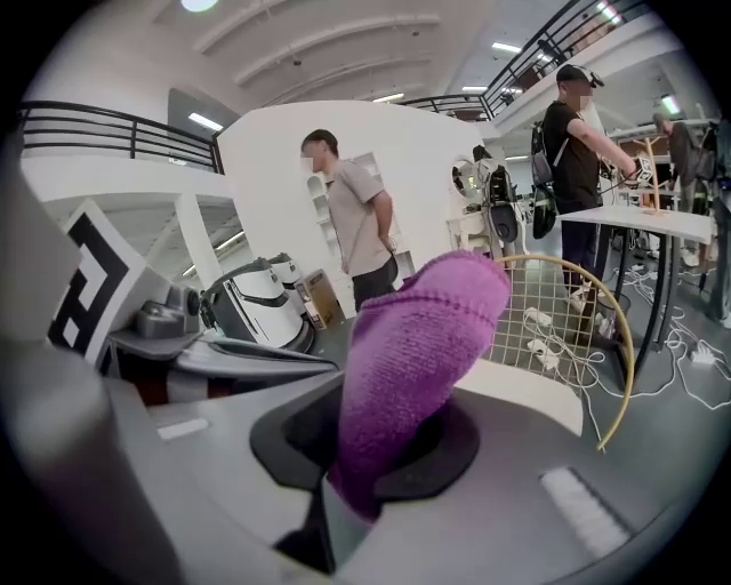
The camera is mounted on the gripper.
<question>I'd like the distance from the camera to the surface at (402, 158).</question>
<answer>Roughly 6.2 ft.</answer>
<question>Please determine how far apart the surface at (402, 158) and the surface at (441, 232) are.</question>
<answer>Roughly 3.7 ft.</answer>
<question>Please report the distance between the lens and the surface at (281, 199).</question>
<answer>Roughly 6.9 ft.</answer>
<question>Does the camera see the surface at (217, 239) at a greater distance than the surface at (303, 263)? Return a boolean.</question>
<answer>True</answer>
